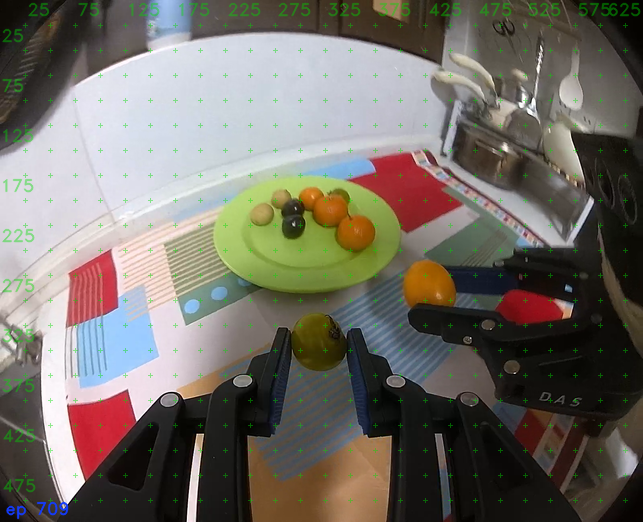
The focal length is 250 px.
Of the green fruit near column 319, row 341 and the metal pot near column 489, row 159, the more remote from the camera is the metal pot.
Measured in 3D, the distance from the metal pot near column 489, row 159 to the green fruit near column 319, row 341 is 575 mm.
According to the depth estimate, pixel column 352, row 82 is 310 mm from the camera.
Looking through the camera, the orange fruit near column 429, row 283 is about 130 mm away.
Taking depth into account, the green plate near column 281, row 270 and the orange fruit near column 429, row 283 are 147 mm apart.
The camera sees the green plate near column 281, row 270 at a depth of 239 mm.
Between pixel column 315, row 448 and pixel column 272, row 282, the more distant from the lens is pixel column 272, row 282.
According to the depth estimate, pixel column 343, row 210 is 282 mm from the camera.
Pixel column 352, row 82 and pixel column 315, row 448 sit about 468 mm from each other.
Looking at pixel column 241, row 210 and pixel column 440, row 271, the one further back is pixel column 241, row 210.
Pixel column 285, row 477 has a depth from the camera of 125 mm.
